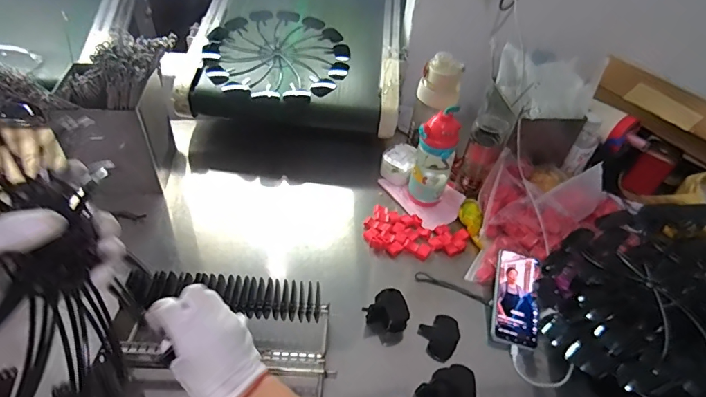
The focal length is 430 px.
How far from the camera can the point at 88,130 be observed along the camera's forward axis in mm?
936

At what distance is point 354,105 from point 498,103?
307 millimetres

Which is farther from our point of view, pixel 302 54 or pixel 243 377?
pixel 302 54

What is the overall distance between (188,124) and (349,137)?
1.361 ft

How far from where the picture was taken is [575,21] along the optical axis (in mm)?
1020

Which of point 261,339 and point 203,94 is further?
point 203,94

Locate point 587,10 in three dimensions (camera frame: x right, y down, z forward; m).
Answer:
(0.550, -0.440, 1.005)

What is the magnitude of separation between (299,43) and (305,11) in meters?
0.159

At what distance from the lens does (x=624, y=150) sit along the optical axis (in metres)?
0.914

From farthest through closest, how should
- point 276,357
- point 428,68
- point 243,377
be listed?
point 428,68, point 276,357, point 243,377

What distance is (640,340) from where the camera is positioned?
598 millimetres

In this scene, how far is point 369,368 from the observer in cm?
100.5

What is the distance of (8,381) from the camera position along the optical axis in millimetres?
245

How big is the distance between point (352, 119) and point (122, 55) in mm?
457

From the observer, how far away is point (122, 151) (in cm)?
99.4

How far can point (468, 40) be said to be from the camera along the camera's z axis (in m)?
1.061

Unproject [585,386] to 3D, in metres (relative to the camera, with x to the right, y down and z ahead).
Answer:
(0.348, 0.281, 0.642)

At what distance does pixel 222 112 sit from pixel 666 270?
0.875 meters

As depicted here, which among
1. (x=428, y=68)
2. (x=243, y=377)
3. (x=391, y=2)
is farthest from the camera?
(x=391, y=2)

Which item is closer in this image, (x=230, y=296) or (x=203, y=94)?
(x=230, y=296)

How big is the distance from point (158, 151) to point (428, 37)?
68.7cm

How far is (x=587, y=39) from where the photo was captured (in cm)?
103.6

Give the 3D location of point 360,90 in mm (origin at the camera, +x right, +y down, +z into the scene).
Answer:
(18, -242, 967)
